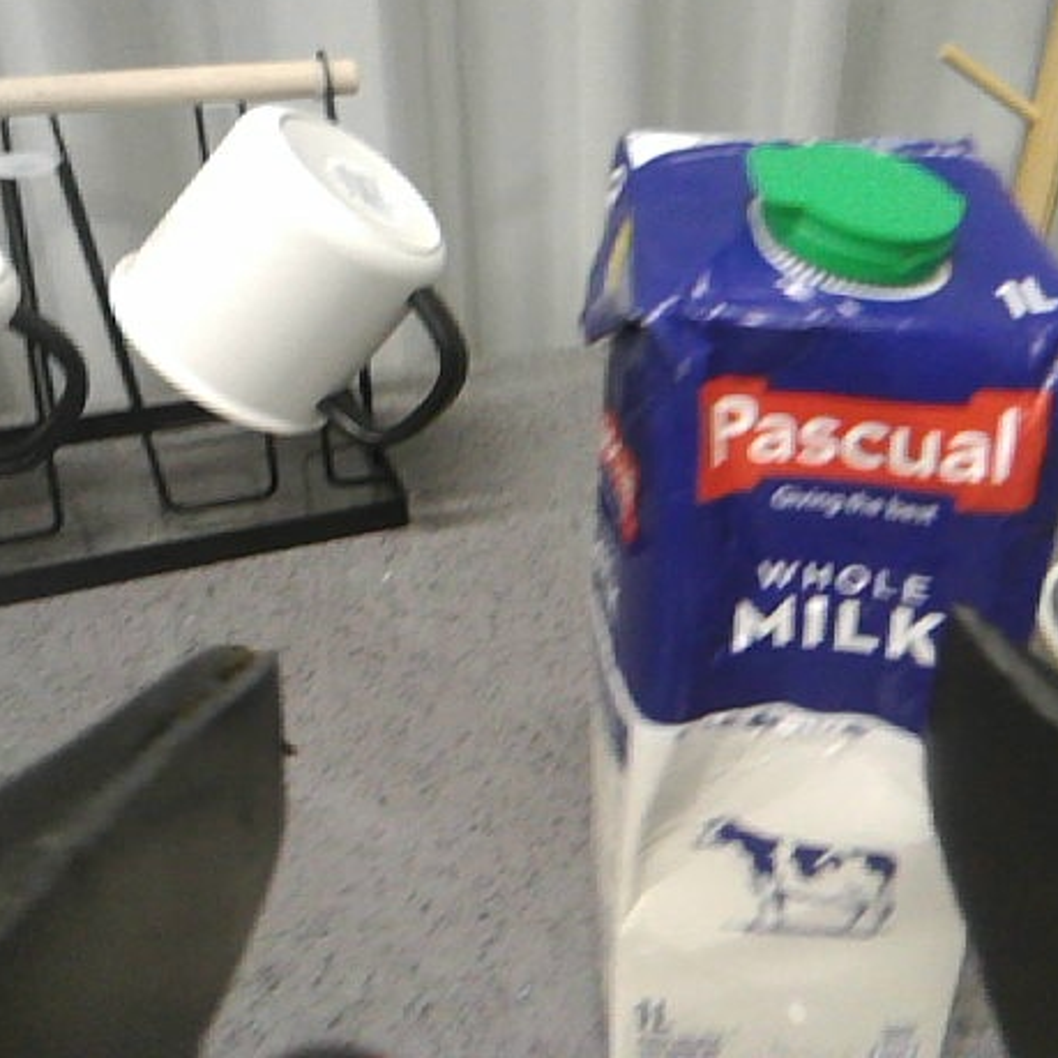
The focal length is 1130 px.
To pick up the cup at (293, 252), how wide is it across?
Somewhere near 0.115 m.

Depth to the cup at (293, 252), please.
The cup at (293, 252) sits about 0.374 m away.

